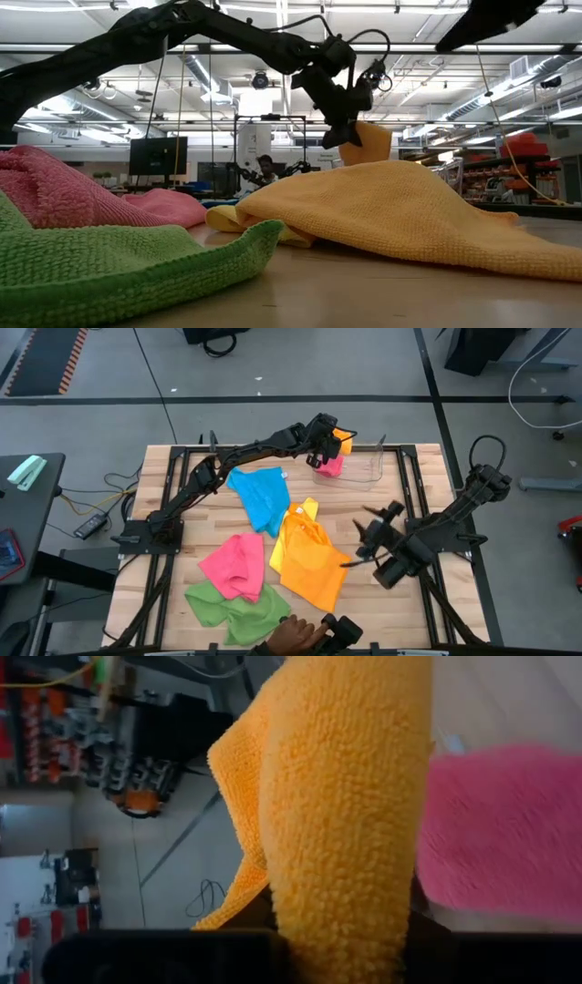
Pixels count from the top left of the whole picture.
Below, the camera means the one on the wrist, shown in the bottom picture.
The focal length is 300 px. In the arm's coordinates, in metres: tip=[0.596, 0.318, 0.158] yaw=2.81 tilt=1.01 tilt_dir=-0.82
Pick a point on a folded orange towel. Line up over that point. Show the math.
Folded orange towel: at (338, 883)
Going straight down, the gripper lands at: (434, 863)
Error right in the picture ≈ 0.040 m, ignoring height (the point only appears left of the landing spot because of the viewpoint)
Error up in the picture ≈ 0.004 m
Picture right, in the arm's axes = (cos(yaw), sin(yaw)) = (cos(2.81), sin(2.81)) = (-0.946, 0.326)
Picture up, in the arm's axes = (-sin(yaw), cos(yaw)) = (-0.326, -0.946)
Move = error right · picture right + error up · picture up = 0.040 · (-0.946, 0.326) + 0.004 · (-0.326, -0.946) = (-0.039, 0.009) m
Goal = tip + move = (0.596, 0.318) + (-0.039, 0.009) = (0.557, 0.327) m
Distance to move = √((-0.039)² + 0.009²) = 0.040 m
Lined up before moving (within 0.02 m)? 0.040 ≥ 0.02, so no
